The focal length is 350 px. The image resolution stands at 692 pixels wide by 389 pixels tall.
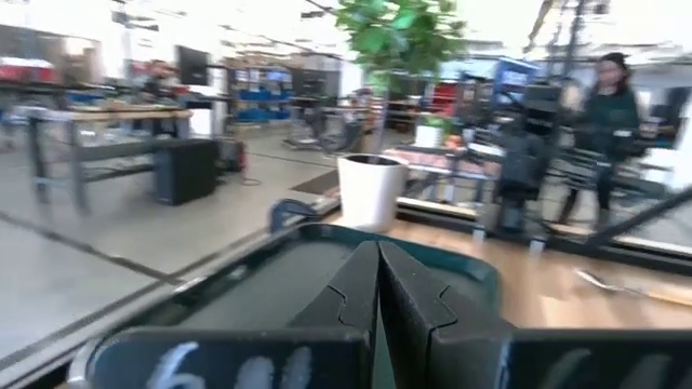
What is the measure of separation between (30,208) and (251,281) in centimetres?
390.4

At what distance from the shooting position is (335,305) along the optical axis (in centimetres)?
6.5

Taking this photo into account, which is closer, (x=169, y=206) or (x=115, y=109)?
(x=115, y=109)

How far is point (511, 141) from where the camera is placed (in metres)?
0.538

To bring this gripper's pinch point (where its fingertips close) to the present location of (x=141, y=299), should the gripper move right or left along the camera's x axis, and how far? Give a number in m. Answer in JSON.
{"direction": "left", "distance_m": 1.195}

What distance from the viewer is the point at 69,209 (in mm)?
3261

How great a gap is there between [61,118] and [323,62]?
11.933 ft

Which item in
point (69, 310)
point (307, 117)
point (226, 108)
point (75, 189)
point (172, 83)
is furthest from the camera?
point (307, 117)

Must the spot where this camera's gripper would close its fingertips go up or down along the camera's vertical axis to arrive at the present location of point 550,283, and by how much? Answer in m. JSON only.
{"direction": "down", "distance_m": 0.117}

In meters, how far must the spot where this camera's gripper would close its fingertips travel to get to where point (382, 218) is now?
0.596

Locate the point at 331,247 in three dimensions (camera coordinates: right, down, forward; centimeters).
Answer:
(-3.1, 9.0, 62.7)

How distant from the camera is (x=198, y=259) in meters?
2.491

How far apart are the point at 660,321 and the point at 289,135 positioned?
19.639 feet

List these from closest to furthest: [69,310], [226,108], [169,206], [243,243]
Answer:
[69,310] → [243,243] → [169,206] → [226,108]

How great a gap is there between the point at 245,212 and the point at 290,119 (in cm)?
287.3

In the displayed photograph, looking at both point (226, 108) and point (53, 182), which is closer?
point (53, 182)

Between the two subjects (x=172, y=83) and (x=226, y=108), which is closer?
(x=172, y=83)

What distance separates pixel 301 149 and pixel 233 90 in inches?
58.21

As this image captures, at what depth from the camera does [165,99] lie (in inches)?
155.19

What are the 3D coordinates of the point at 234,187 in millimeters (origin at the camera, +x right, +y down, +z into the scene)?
(-1444, -132, 4412)

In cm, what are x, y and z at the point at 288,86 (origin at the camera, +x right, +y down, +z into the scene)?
(-97.5, -178.8, 563.4)

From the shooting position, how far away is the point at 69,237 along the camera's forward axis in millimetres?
2703

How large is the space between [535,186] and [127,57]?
512.7cm

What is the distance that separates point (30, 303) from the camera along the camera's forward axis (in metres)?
1.876

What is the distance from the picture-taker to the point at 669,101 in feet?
11.442

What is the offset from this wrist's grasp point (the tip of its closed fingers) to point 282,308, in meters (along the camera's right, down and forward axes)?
(-0.092, 0.118, 0.325)

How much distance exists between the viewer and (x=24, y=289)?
1994mm
